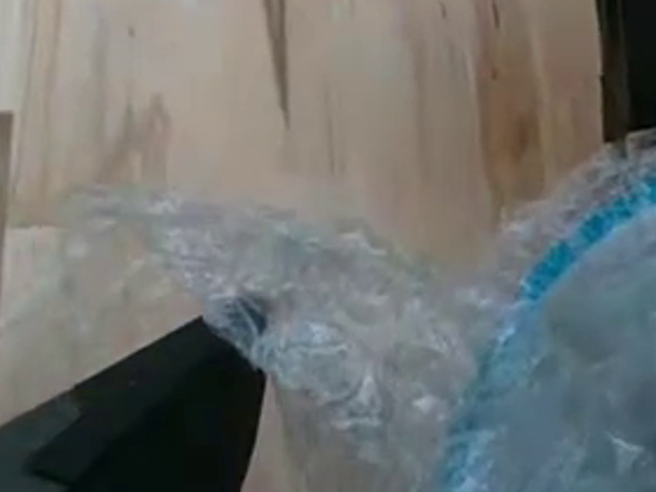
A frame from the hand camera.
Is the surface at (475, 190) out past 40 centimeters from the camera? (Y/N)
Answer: N
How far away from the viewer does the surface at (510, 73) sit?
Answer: ~18.5 centimeters
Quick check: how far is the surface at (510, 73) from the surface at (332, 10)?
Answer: ~4.9 centimeters
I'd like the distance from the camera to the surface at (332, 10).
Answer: ~19.4 centimeters
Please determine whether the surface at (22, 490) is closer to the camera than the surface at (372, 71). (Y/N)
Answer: Y
